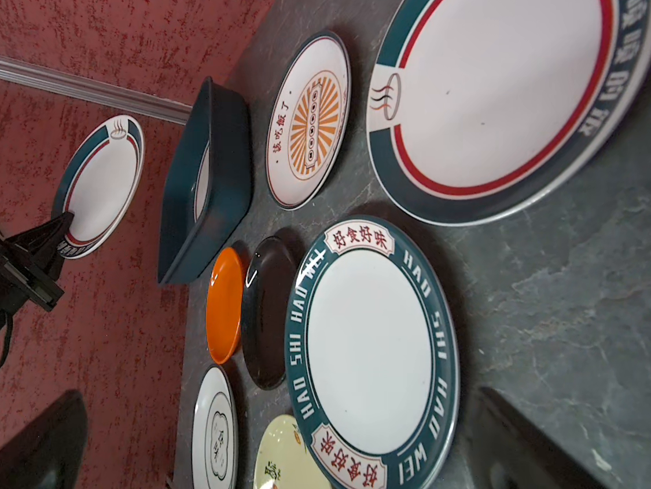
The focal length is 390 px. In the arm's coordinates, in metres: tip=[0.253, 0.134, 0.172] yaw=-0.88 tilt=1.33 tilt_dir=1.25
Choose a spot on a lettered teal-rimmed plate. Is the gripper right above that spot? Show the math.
Lettered teal-rimmed plate: pixel (372, 354)
Spot straight below the gripper: (634, 412)
Error right in the image: about -0.148 m
Error up in the image: about 0.038 m
Image right, in the arm's axes = (cos(yaw), sin(yaw)) = (cos(-0.88), sin(-0.88)) = (0.637, -0.771)
Image up, in the arm's axes = (-sin(yaw), cos(yaw)) = (0.771, 0.637)
Move = error right * image right + error up * image up = -0.148 * (0.637, -0.771) + 0.038 * (0.771, 0.637) = (-0.065, 0.138) m
Target = tip + move = (0.253, 0.134) + (-0.065, 0.138) = (0.188, 0.272) m
Distance to move = sqrt((-0.065)^2 + 0.138^2) = 0.153 m
Lined up (within 0.02 m)? 0.153 >= 0.02, so no
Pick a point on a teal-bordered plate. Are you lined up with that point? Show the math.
Teal-bordered plate: pixel (518, 43)
Spot straight below the gripper: (634, 412)
Error right in the image: about 0.016 m (as if seen from straight overhead; perspective puts the point's pixel left of the landing spot)
Error up in the image: about 0.173 m
Image right, in the arm's axes = (cos(yaw), sin(yaw)) = (cos(-0.88), sin(-0.88)) = (0.637, -0.771)
Image up, in the arm's axes = (-sin(yaw), cos(yaw)) = (0.771, 0.637)
Move = error right * image right + error up * image up = 0.016 * (0.637, -0.771) + 0.173 * (0.771, 0.637) = (0.144, 0.098) m
Target = tip + move = (0.253, 0.134) + (0.144, 0.098) = (0.397, 0.232) m
Distance to move = sqrt(0.144^2 + 0.098^2) = 0.174 m
Lined up (within 0.02 m)? 0.174 >= 0.02, so no
